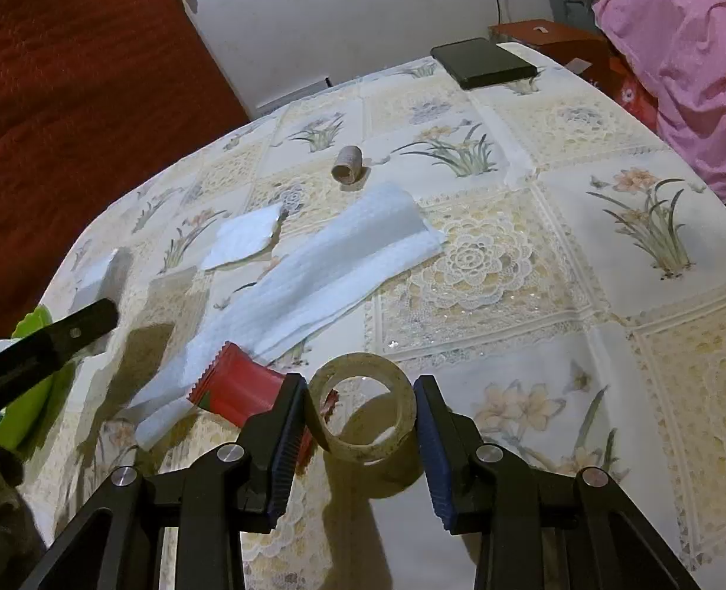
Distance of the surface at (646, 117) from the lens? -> 768 millimetres
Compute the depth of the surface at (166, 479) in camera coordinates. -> 69 millimetres
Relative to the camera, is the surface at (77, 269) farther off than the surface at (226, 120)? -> no
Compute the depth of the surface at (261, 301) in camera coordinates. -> 182 millimetres
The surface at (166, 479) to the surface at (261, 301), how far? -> 120 millimetres
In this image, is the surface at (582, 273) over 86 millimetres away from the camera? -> yes
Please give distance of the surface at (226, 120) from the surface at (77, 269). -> 1277 millimetres
